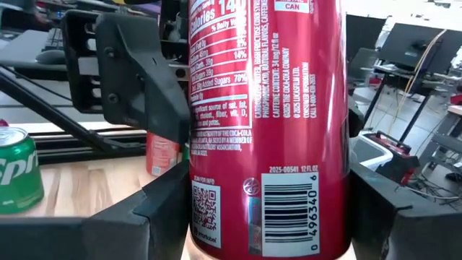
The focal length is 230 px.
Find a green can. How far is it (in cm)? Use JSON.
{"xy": [22, 185], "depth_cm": 34.6}
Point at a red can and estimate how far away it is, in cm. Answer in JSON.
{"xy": [268, 98], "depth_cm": 7.0}
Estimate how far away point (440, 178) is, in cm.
245.8
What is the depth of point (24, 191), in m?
0.353
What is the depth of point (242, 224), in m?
0.070
